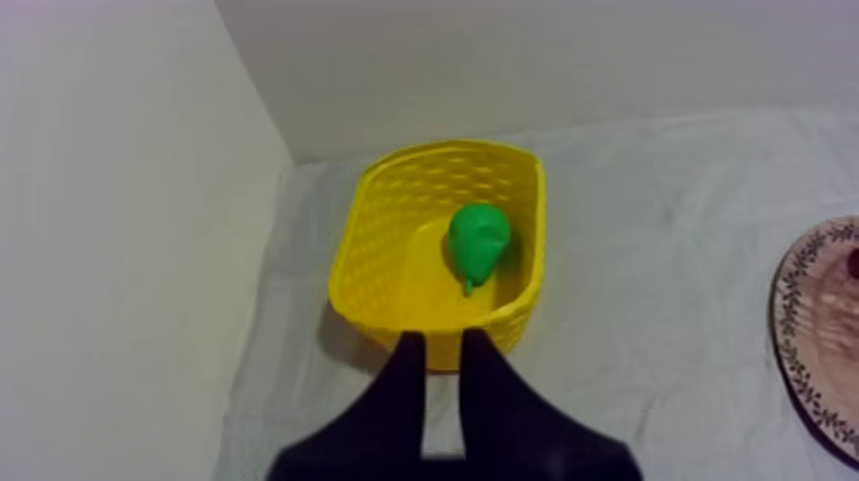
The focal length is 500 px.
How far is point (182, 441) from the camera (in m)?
0.43
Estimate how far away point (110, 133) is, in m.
0.38
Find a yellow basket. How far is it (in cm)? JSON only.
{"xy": [382, 256], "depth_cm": 55.3}
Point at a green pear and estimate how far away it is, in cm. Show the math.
Location: (477, 241)
Edge pixels: (479, 204), (479, 287)
Span in the image = 287 − 204 = 83 px
True span ≈ 9.2 cm
Depth = focal length × true span ÷ span in the image = 500 × 9.2 ÷ 83 = 55.4 cm
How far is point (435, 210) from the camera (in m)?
0.61
